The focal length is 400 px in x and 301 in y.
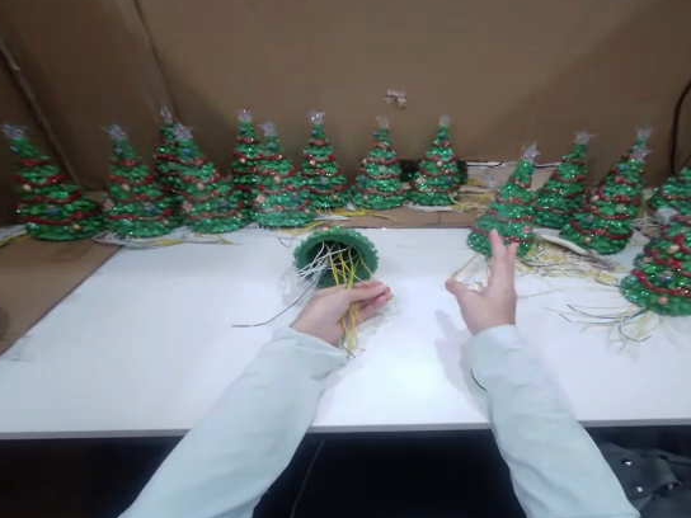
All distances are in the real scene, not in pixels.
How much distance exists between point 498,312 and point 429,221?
0.381m

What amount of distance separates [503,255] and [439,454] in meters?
0.423

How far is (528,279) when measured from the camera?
0.518 m

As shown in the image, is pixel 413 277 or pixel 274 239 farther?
pixel 274 239

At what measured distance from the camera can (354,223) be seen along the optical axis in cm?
68.9

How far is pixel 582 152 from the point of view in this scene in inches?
23.42

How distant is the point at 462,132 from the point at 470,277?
0.402 m

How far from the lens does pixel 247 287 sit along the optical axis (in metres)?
0.530

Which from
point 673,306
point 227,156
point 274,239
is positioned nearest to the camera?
point 673,306

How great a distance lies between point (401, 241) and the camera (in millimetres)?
630

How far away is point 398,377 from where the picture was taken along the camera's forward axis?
0.373 meters

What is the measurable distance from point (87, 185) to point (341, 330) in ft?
2.248

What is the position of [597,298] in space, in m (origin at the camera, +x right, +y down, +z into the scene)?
(0.322, 0.067, 0.470)

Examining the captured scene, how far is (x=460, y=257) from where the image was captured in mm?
579

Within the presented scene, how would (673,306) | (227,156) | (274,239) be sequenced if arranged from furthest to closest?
(227,156)
(274,239)
(673,306)

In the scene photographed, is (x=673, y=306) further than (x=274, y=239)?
No

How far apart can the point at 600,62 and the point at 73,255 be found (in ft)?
2.952

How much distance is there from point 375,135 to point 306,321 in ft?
1.551

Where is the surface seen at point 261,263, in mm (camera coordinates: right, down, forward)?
(-113, 10, 582)

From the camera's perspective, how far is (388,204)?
74.3 cm

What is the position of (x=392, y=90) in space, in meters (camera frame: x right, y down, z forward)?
(0.081, -0.364, 0.688)

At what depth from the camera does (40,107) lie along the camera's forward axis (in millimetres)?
747
